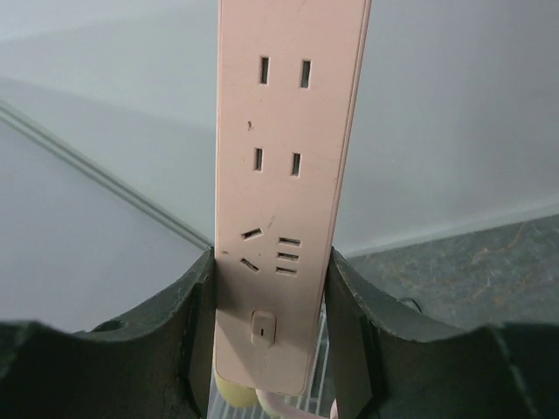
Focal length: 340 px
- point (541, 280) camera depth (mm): 491
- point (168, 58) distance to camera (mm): 536
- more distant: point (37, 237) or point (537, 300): point (37, 237)
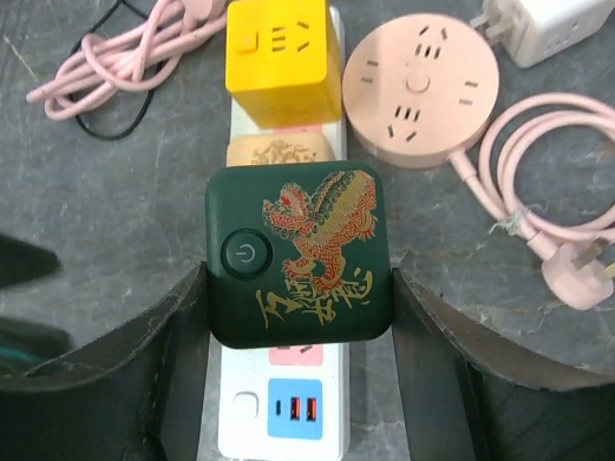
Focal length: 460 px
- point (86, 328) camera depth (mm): 355
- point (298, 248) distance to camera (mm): 138
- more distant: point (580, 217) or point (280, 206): point (580, 217)
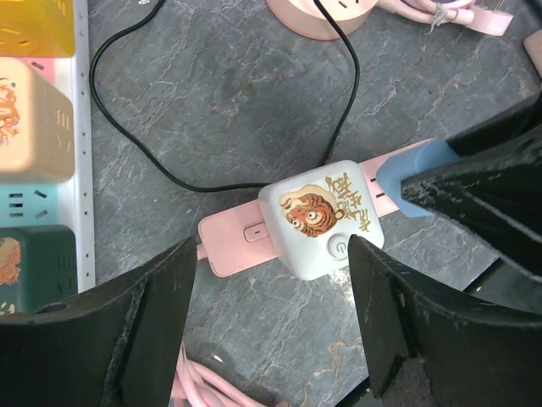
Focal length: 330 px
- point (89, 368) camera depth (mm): 64
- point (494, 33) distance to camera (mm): 283
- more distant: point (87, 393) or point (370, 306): point (370, 306)
